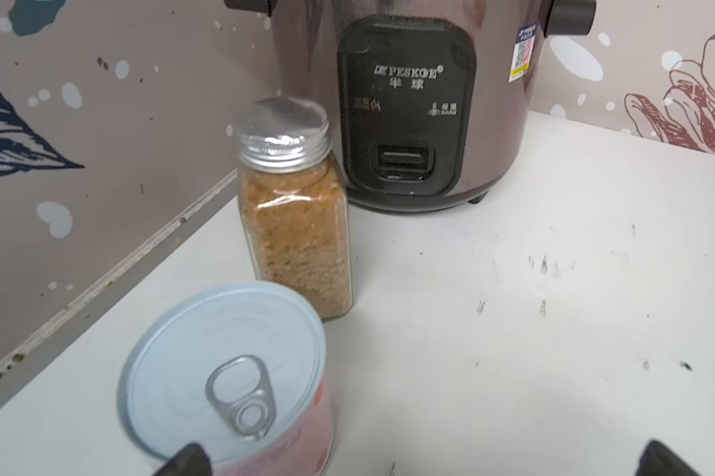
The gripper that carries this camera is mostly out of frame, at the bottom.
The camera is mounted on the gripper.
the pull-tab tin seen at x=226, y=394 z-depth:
16 cm
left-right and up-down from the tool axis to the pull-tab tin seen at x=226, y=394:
left by 7 cm, down by 4 cm
